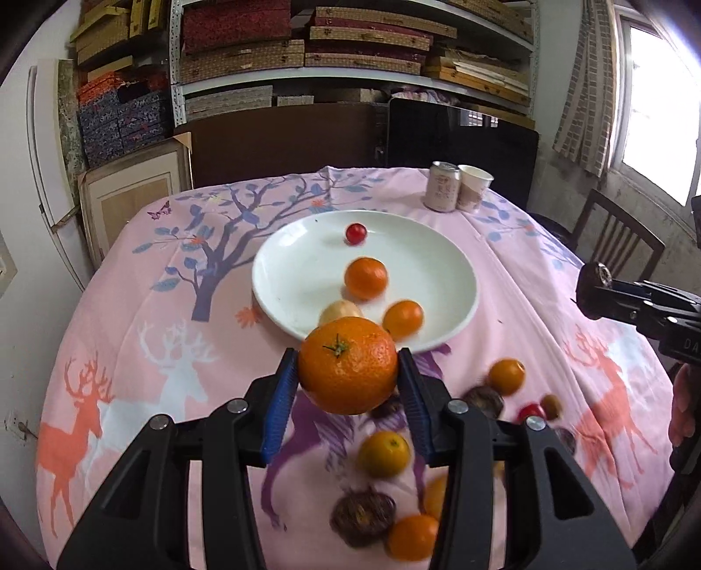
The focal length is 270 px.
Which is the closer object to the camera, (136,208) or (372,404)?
(372,404)

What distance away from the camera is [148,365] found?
0.696ft

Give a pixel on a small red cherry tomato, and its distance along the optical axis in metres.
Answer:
[356, 233], 0.366 metres

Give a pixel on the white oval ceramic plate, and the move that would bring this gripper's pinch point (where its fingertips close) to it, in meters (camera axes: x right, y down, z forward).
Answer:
(285,272), offset (-0.073, -0.054, 0.185)

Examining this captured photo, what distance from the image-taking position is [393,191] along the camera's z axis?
54.5 cm

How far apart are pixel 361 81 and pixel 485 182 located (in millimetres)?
981

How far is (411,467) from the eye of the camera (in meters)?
0.171

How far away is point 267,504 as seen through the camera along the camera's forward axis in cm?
14.3

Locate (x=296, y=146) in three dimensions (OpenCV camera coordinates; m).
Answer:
(-0.217, -0.620, 1.044)

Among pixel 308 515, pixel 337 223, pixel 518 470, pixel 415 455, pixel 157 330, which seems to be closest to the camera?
pixel 518 470

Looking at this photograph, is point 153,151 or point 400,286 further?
point 153,151

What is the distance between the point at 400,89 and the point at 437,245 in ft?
3.802

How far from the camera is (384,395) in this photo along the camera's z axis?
105mm

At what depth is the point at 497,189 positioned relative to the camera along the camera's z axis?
127.0cm

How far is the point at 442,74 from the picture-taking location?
90.3cm

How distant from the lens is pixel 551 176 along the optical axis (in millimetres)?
1180

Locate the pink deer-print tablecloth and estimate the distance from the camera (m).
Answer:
[132,351], 0.219 m

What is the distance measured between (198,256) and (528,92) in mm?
1833

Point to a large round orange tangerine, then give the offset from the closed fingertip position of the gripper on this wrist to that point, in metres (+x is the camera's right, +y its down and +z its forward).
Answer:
[348, 366], offset (0.001, -0.005, -0.030)

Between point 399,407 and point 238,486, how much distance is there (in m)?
0.173

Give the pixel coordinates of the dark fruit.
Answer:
[592, 285]

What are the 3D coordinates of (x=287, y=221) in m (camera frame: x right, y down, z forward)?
(-0.101, -0.114, 0.440)
